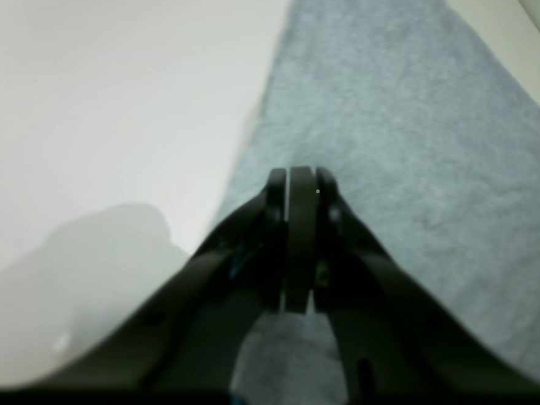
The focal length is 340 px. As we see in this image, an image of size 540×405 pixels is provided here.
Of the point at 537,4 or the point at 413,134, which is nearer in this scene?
the point at 413,134

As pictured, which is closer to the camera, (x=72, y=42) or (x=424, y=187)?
(x=72, y=42)

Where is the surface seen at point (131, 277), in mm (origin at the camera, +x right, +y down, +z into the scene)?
(-66, 36, 168)

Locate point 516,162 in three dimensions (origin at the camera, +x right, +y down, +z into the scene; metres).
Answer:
(0.294, -0.048, 0.373)

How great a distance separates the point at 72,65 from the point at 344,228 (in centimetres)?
15.8

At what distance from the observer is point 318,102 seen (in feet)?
0.787

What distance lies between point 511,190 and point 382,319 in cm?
38.9

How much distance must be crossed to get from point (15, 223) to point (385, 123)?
247 millimetres

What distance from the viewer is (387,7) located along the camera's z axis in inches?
11.53

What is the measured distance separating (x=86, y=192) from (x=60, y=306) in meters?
0.051

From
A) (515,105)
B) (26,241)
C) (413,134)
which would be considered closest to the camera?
(26,241)

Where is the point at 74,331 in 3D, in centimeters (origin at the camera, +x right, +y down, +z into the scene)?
(-8.4, 5.6, 15.3)

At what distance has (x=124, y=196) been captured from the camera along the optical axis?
6.77 inches

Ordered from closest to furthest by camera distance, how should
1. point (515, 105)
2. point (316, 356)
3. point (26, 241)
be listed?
point (26, 241) < point (316, 356) < point (515, 105)

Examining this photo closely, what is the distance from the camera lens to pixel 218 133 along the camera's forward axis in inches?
7.89

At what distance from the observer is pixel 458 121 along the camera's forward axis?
32.5 cm

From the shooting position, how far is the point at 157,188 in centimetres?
18.0

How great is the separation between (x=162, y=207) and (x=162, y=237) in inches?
0.62

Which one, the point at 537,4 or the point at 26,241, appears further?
the point at 537,4

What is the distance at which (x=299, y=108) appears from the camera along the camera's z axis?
0.231m

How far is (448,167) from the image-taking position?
0.306 meters

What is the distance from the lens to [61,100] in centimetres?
16.6

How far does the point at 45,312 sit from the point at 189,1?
18.0 centimetres
